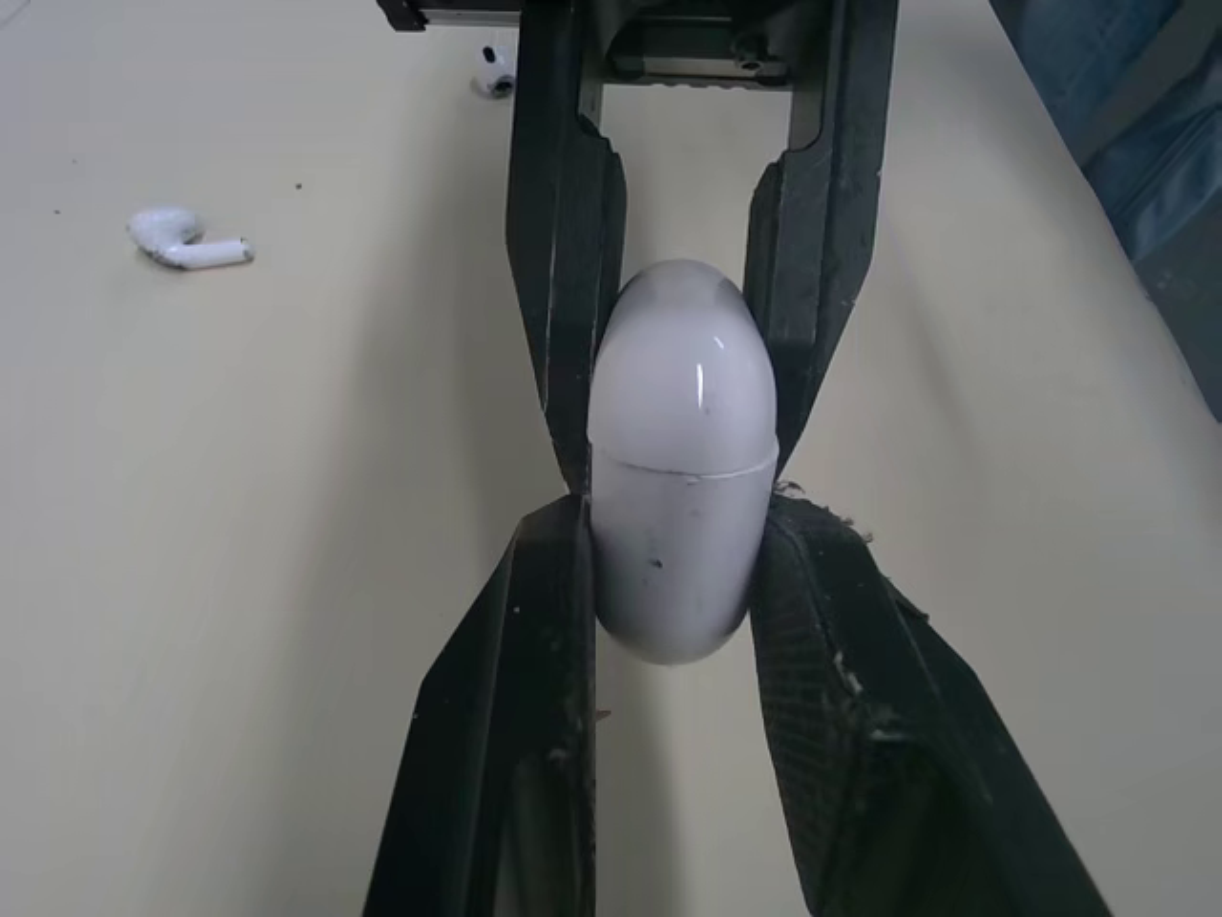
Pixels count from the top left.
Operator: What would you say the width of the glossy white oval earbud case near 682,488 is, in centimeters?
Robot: Around 2.0 cm across.
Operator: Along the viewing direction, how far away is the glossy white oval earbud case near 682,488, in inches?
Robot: 3.0 in or so.
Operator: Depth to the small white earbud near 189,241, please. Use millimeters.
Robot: I'd say 206 mm.
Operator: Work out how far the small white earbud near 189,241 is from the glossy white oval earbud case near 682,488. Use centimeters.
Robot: Looks like 19.0 cm.
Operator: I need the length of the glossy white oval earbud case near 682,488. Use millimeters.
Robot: Approximately 45 mm.
